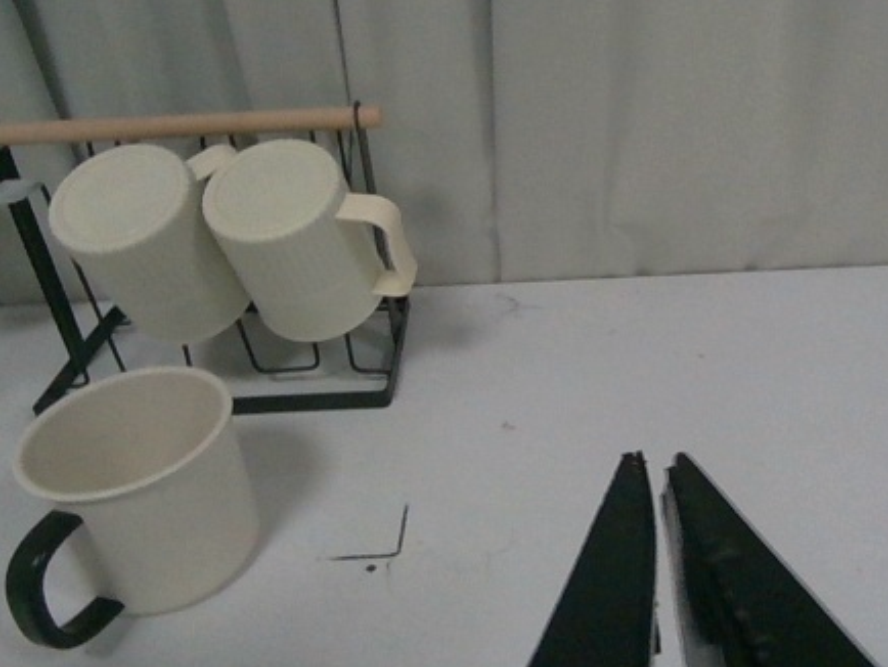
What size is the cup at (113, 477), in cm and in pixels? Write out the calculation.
Physical span: about 11.3 cm
Opposite edges: (93, 386), (145, 614)
Span in the image = sqrt((145 - 93)^2 + (614 - 386)^2) = 234 px
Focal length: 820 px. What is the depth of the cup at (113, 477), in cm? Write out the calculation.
Depth = focal length * physical span / span in the image = 820 * 11.3 / 234 = 39.6 cm
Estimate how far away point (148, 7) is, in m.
0.50
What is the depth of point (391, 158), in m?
0.57
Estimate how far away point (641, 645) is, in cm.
6.7
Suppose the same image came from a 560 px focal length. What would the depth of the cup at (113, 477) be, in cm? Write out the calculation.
Depth = focal length * physical span / span in the image = 560 * 11.3 / 234 = 27.0 cm
